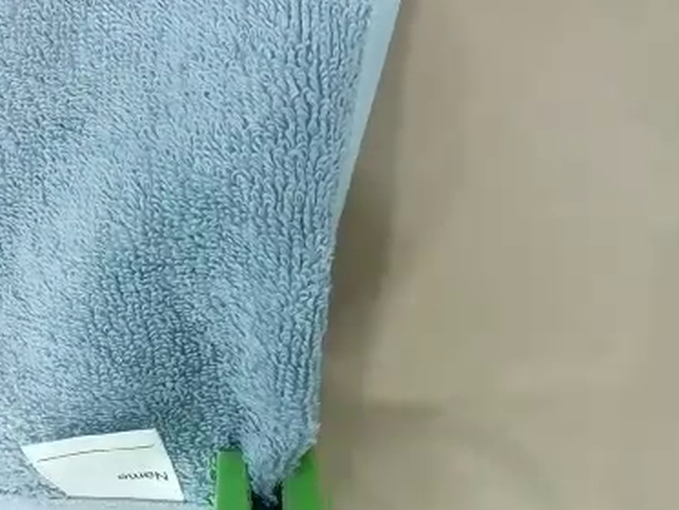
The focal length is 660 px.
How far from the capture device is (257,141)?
0.12 metres

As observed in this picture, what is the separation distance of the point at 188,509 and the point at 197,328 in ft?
0.17

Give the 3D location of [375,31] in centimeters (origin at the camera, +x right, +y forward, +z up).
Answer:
(0.8, 12.1, 4.2)

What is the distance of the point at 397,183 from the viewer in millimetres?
133

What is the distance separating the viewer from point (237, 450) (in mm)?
142

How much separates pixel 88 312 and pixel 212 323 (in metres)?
0.03

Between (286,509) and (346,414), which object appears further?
(346,414)

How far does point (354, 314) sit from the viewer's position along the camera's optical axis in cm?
14.2

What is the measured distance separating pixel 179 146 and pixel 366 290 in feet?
0.16

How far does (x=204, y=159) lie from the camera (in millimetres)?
127

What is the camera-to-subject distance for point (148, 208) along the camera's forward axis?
131 mm

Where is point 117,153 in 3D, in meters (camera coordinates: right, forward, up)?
(-0.045, 0.129, 0.021)

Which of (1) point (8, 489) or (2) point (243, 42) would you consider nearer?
(2) point (243, 42)

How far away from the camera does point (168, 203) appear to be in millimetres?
130

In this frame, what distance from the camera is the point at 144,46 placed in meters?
0.12

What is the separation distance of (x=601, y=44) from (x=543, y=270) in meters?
0.05
